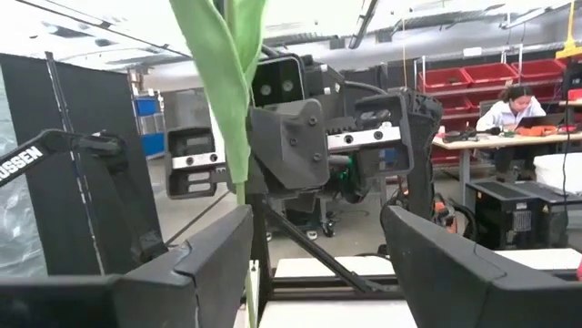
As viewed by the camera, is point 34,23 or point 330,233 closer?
point 330,233

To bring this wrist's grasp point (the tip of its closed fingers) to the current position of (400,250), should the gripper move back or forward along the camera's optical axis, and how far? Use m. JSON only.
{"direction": "back", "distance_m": 0.018}

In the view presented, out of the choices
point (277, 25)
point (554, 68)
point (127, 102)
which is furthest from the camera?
point (277, 25)

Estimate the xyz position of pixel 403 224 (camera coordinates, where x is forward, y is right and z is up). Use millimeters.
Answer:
(89, 34, -18)

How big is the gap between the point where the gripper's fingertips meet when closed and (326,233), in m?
2.72

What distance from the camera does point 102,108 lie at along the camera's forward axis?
2.33 metres

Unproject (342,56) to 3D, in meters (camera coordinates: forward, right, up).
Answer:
(4.581, 0.779, 1.707)

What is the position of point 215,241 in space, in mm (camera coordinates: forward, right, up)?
(73, -19, -19)

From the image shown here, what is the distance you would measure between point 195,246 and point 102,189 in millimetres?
2644

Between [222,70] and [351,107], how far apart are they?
0.401ft

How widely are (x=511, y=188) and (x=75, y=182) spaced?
3094mm

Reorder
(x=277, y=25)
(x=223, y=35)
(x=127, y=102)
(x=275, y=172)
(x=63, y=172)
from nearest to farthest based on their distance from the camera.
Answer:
(x=223, y=35) → (x=275, y=172) → (x=63, y=172) → (x=127, y=102) → (x=277, y=25)

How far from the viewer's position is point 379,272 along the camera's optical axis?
0.70m

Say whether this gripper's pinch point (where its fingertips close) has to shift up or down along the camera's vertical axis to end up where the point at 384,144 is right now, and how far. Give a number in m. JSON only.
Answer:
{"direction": "up", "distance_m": 0.033}

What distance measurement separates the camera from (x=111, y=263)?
7.502 ft

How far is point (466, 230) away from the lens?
217.8 cm

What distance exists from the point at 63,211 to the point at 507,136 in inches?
147.10

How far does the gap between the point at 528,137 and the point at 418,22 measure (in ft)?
8.16

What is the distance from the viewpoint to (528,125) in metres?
2.82

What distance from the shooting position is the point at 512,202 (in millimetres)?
1869

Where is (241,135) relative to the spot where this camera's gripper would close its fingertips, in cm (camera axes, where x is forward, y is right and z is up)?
(2.4, -3.4, 3.2)

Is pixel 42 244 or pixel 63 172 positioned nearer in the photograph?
pixel 42 244

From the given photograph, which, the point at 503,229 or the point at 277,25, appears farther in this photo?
the point at 277,25

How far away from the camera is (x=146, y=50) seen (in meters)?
4.38

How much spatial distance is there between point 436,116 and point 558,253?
20.29 inches

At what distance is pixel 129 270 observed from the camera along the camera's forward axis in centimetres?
248.0

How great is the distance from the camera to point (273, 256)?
246.3 centimetres
